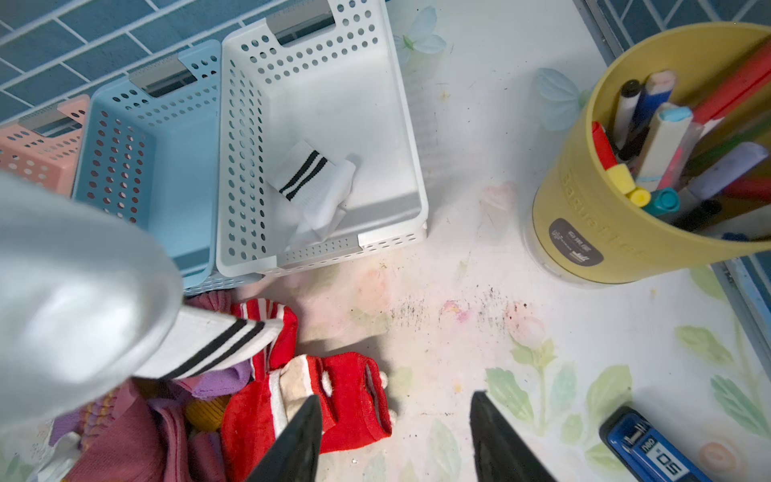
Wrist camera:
[INFO] gripper lateral delta to the white basket at 234,166: Left: 182 millimetres.
[INFO] fingertips to the white basket at 234,166 along approach axis: 258 millimetres.
[INFO] vertical aim offset for the white basket at 234,166, gripper frame: Up: 28 millimetres.
